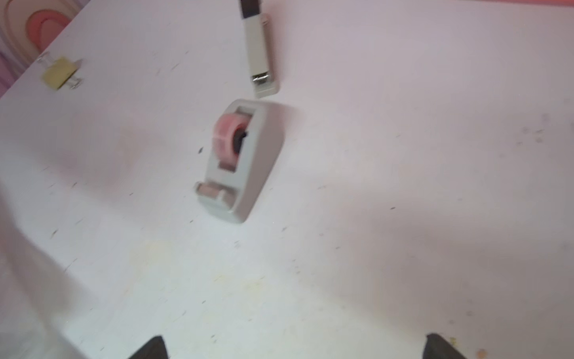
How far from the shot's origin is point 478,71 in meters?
0.31

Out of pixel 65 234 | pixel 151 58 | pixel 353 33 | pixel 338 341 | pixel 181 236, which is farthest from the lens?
pixel 151 58

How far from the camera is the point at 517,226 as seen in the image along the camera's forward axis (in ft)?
0.73

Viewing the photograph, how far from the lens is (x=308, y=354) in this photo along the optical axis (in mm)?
217

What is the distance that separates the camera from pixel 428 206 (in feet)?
0.82

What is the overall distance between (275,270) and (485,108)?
27.6 cm

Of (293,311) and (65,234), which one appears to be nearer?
(293,311)

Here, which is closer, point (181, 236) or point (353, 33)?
point (181, 236)

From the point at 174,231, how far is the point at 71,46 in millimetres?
458

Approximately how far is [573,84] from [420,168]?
18.6 cm

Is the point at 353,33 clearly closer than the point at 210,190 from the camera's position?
No

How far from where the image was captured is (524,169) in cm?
24.5

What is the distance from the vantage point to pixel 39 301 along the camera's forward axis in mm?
299

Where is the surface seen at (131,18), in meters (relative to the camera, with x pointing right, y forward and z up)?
(-0.288, 0.531, 0.277)

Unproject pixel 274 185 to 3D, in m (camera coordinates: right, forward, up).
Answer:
(-0.014, 0.299, -0.007)

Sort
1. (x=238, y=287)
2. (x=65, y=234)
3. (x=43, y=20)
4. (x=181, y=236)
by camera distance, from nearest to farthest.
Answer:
(x=238, y=287), (x=181, y=236), (x=65, y=234), (x=43, y=20)

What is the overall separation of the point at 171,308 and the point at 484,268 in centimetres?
29.1

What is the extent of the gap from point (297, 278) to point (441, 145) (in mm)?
197

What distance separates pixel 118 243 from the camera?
1.019 ft

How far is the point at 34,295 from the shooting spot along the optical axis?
0.30m

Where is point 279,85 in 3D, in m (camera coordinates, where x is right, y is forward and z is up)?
(-0.009, 0.363, 0.114)

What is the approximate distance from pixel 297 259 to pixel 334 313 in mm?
57

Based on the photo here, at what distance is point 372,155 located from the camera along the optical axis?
288mm
